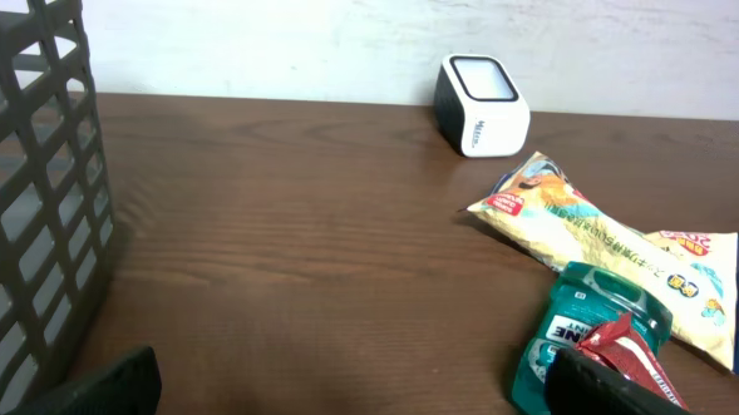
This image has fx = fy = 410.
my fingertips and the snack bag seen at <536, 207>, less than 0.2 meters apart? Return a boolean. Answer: false
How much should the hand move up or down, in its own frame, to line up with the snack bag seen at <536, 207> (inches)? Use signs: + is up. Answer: -2.5
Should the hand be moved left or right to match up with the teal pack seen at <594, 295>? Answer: right
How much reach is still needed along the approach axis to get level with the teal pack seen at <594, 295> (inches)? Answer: 6.2
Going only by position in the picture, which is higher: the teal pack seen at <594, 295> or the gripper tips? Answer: the teal pack seen at <594, 295>
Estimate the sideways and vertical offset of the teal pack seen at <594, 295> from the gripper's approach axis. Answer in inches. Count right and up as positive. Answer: (6.6, -3.6)
